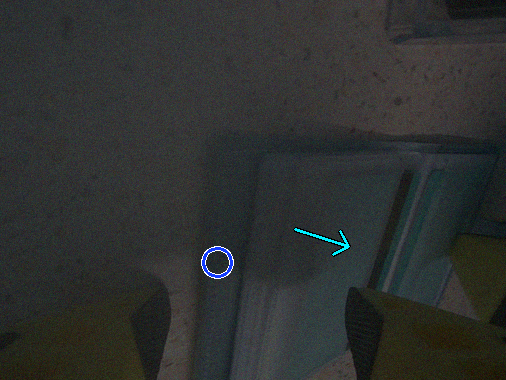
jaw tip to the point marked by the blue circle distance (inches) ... 0.7
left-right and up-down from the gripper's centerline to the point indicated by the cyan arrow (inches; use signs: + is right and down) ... (+1.3, -0.2)
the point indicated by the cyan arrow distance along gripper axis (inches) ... 0.8
